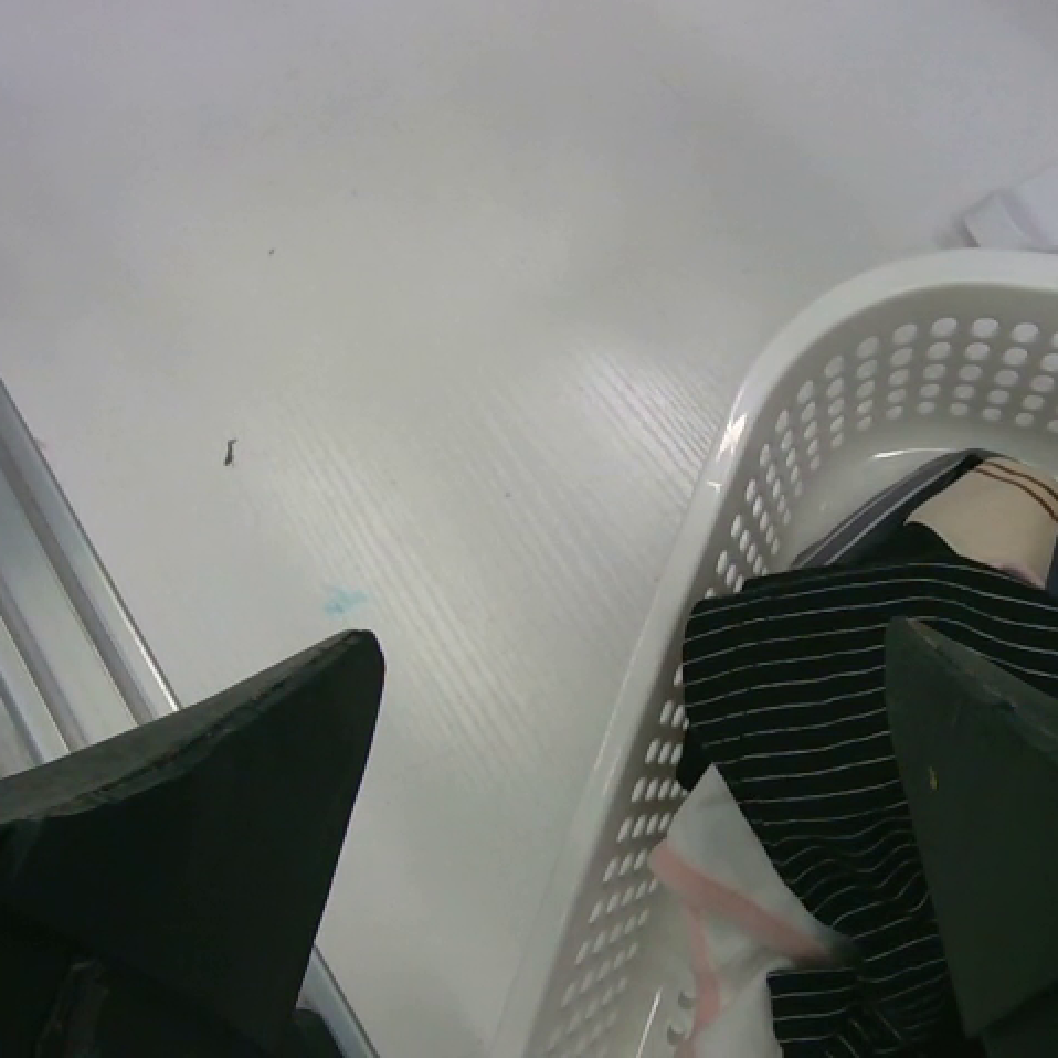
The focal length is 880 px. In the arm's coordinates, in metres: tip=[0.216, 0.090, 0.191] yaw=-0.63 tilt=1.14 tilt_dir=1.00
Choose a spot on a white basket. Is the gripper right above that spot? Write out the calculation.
White basket: at (1006, 352)
Going straight down, the gripper lands at: (678, 685)
Offset right in the image ≈ 0.099 m
Offset up in the image ≈ 0.103 m
Image right, in the arm's axes = (cos(yaw), sin(yaw)) = (cos(-0.63), sin(-0.63)) = (0.808, -0.589)
Image up, in the arm's axes = (-sin(yaw), cos(yaw)) = (0.589, 0.808)
Move = offset right × image right + offset up × image up = 0.099 × (0.808, -0.589) + 0.103 × (0.589, 0.808) = (0.141, 0.025) m
Target = tip + move = (0.216, 0.090) + (0.141, 0.025) = (0.357, 0.115) m
Distance to move = √(0.141² + 0.025²) = 0.143 m
Lined up (within 0.02 m)? 0.143 ≥ 0.02, so no
